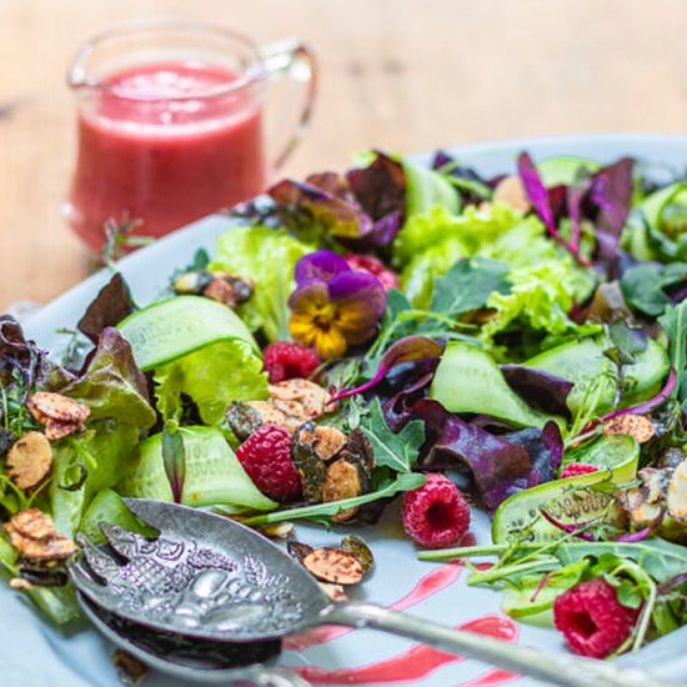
Input: How distant is the pink dressing in pitcher at (166,149) from the raspberry at (593,618)?
a. 46.5 cm b. 31.4 cm
Output: b
Input: how long is the thing, the sliced almond at (38,537)
I need it in cm.
Output: 1.9 cm
Input: Any idea how far the arugula leaf at (341,505) is from the sliced almond at (38,537)?
a. 13.2 cm b. 8.6 cm
Output: b
